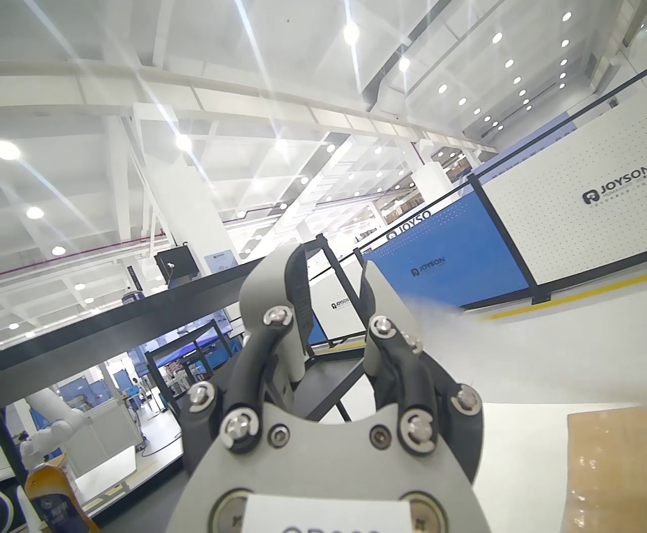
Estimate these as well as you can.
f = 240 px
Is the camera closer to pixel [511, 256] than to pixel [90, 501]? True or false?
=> False.
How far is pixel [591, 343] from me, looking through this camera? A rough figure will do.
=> Its depth is about 46 inches.
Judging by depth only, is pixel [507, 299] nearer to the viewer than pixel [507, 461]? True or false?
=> False.
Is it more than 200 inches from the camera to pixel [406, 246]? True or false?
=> False.
